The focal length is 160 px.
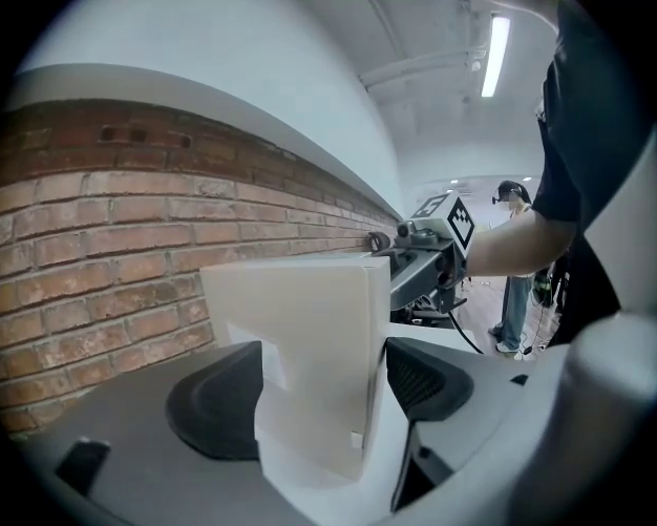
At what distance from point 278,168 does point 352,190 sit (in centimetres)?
63.7

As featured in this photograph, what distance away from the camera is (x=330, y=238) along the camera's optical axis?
30.15 inches

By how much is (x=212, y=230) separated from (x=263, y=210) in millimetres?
171

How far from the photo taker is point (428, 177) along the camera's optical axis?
229.1cm

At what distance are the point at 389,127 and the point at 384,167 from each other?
172.1cm

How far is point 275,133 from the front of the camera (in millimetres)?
370

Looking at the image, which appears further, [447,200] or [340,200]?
[340,200]

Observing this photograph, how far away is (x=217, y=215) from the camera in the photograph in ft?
1.102

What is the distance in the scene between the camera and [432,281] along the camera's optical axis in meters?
0.151

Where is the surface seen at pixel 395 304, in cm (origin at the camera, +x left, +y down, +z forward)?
(-6.0, 3.8, 13.5)

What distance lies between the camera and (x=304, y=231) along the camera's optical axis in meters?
0.612

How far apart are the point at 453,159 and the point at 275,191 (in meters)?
3.138

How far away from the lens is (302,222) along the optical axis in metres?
0.601

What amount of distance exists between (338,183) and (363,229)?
0.423m

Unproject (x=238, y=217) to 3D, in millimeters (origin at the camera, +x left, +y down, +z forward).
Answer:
(241, -122, 384)

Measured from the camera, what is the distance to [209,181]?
30.9 centimetres

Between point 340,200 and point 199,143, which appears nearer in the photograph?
point 199,143

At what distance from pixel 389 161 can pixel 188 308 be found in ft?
7.352

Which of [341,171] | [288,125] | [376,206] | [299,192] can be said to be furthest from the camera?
[376,206]

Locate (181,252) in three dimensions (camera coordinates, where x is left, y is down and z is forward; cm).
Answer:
(31.6, -2.3, 26.5)

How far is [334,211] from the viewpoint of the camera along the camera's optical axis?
80.4 centimetres

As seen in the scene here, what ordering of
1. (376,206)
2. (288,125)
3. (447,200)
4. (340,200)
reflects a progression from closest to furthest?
1. (447,200)
2. (288,125)
3. (340,200)
4. (376,206)

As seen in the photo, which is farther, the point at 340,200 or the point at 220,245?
the point at 340,200
